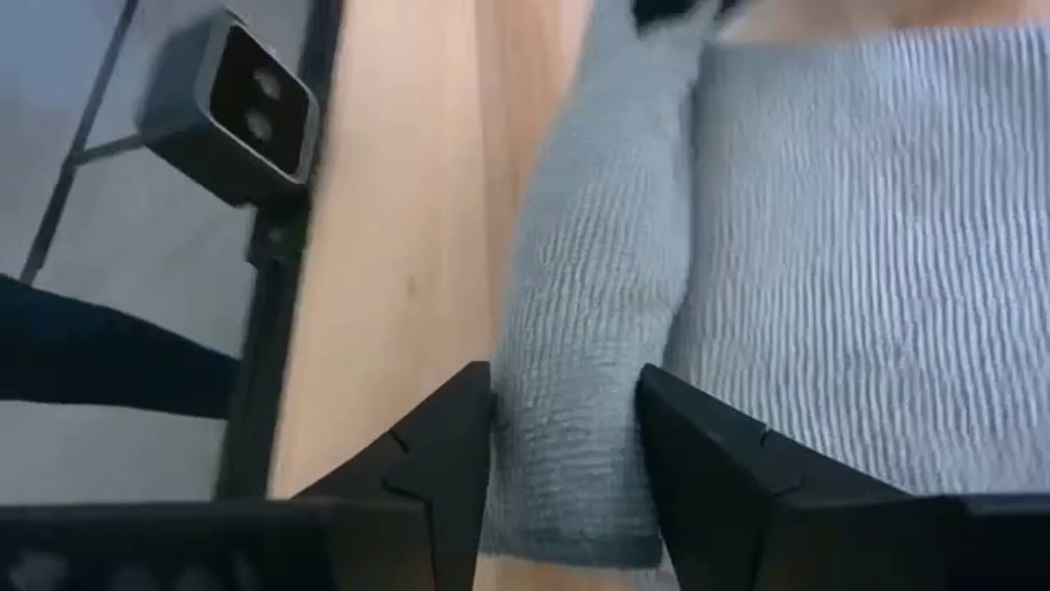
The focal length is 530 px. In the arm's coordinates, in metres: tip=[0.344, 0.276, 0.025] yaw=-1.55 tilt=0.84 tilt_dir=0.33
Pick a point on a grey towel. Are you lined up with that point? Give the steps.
Grey towel: pixel (575, 330)
Where the gripper would land if it went straight down: (577, 387)
Gap right in the picture ≈ 0.004 m
Gap up in the picture ≈ 0.006 m
Picture right, in the arm's axes = (cos(yaw), sin(yaw)) = (cos(-1.55), sin(-1.55)) = (0.021, -1.000)
Picture up, in the arm's axes = (-sin(yaw), cos(yaw)) = (1.000, 0.021)
Move = gap right * picture right + gap up * picture up = 0.004 * (0.021, -1.000) + 0.006 * (1.000, 0.021) = (0.006, -0.004) m
Goal = tip + move = (0.344, 0.276) + (0.006, -0.004) = (0.350, 0.272) m
Distance to move = sqrt(0.006^2 + (-0.004)^2) = 0.007 m
Lined up (within 0.02 m)? 0.007 < 0.02, so yes
